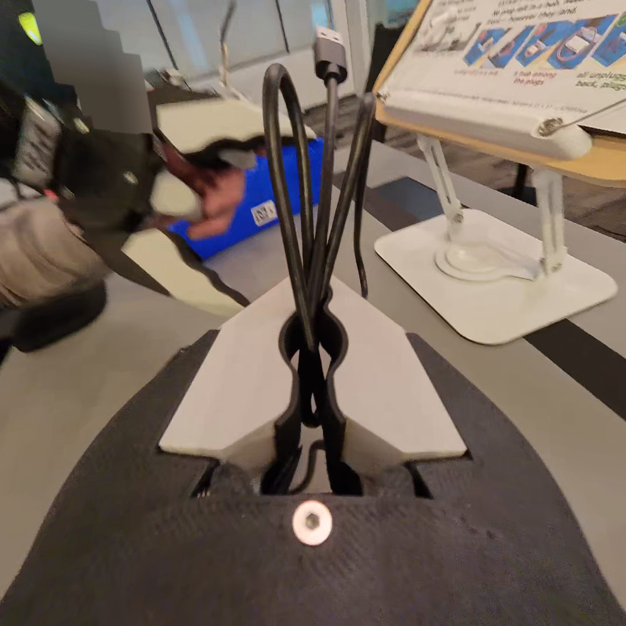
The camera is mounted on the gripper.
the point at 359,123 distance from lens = 4.0 inches.
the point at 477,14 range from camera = 10.9 inches.
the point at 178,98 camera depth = 7.3 inches.
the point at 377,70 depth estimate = 48.7 inches.
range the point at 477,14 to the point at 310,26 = 216.0 inches.
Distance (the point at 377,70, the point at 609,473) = 58.2 inches.
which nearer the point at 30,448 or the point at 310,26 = The point at 30,448.
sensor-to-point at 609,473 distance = 8.3 inches.
